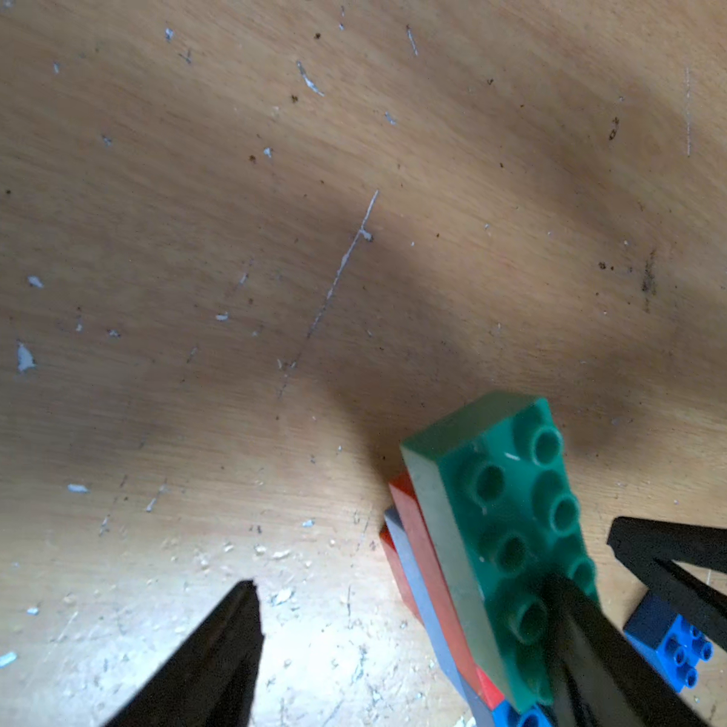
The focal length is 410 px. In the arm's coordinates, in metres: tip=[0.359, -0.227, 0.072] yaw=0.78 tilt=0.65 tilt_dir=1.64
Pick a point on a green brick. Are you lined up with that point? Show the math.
Green brick: pixel (498, 503)
Spot straight below the gripper: (318, 514)
Gap right in the image ≈ 0.016 m
Gap up in the image ≈ 0.023 m
Image right, in the arm's axes = (cos(yaw), sin(yaw)) = (cos(0.78), sin(0.78)) = (0.711, 0.703)
Image up, in the arm's axes = (-sin(yaw), cos(yaw)) = (-0.703, 0.711)
Move = gap right × image right + gap up × image up = 0.016 × (0.711, 0.703) + 0.023 × (-0.703, 0.711) = (-0.005, 0.028) m
Goal = tip + move = (0.359, -0.227) + (-0.005, 0.028) = (0.354, -0.199) m
Distance to move = √((-0.005)² + 0.028²) = 0.028 m
Lined up (within 0.02 m)? 0.028 ≥ 0.02, so no
